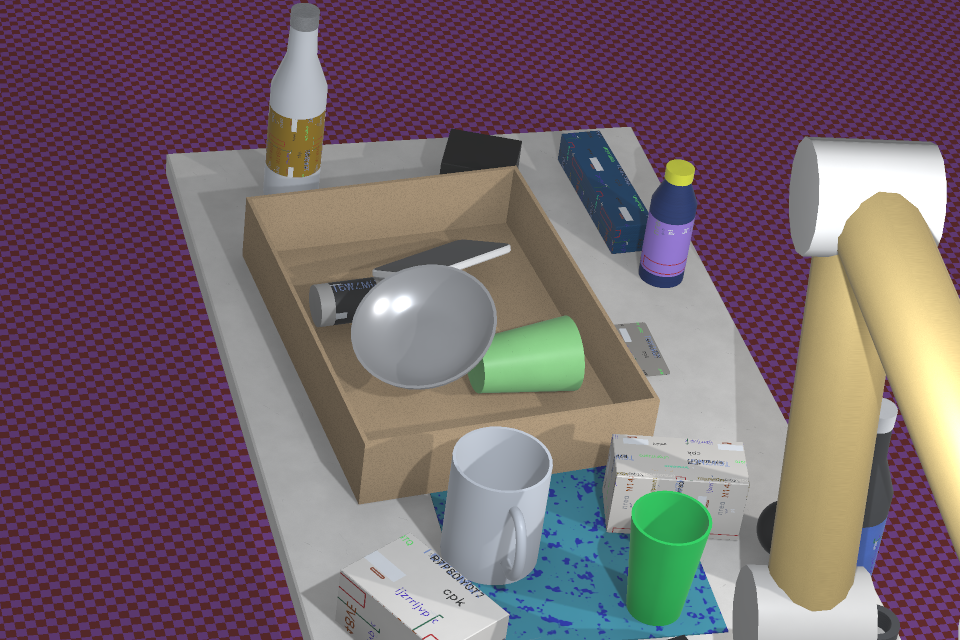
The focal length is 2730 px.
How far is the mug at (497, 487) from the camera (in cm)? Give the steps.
Physical size ≈ 14.5 cm
Endpoints: (482, 583), (507, 428)
Size in pixels = sqrt((507 - 482)^2 + (583 - 428)^2) = 157 px
Depth = focal length * physical size / size in pixels = 2730 * 14.5 / 157 = 252.1 cm
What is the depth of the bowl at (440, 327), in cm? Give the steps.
Physical size ≈ 14.3 cm
Endpoints: (351, 327), (495, 327)
Size in pixels = 495 - 351 = 144 px
Depth = focal length * physical size / size in pixels = 2730 * 14.3 / 144 = 271.1 cm
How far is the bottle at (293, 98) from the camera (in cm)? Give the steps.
Physical size ≈ 5.8 cm
Endpoints: (270, 97), (325, 101)
Size in pixels = sqrt((325 - 270)^2 + (101 - 97)^2) = 55 px
Depth = focal length * physical size / size in pixels = 2730 * 5.8 / 55 = 287.9 cm
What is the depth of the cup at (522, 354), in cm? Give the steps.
Physical size ≈ 9.9 cm
Endpoints: (484, 356), (583, 352)
Size in pixels = sqrt((583 - 484)^2 + (356 - 352)^2) = 99 px
Depth = focal length * physical size / size in pixels = 2730 * 9.9 / 99 = 273.0 cm
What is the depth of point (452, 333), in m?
2.70
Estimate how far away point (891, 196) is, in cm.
214.3
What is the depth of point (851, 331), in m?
2.20
